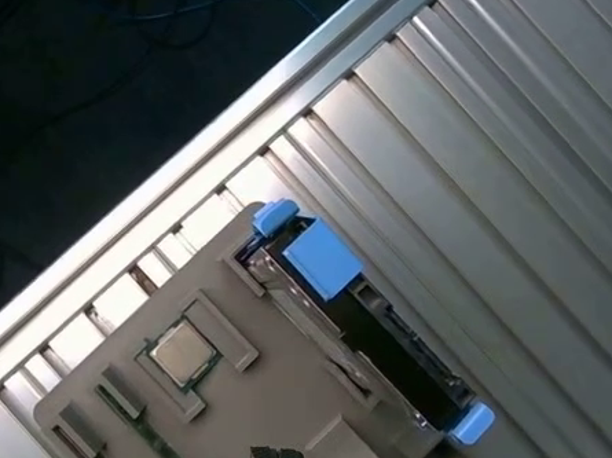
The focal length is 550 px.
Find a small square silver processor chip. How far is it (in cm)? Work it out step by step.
Pixel: (182, 352)
Edges: (164, 333), (201, 371)
Apparent size = √((201 - 164)² + (371 - 333)²) = 53 px
True size ≈ 3.4 cm
Distance = focal length · true size / apparent size = 550 · 3.4 / 53 = 35.3 cm
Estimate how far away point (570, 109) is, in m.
0.377
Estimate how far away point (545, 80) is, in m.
0.378
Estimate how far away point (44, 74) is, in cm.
118.6
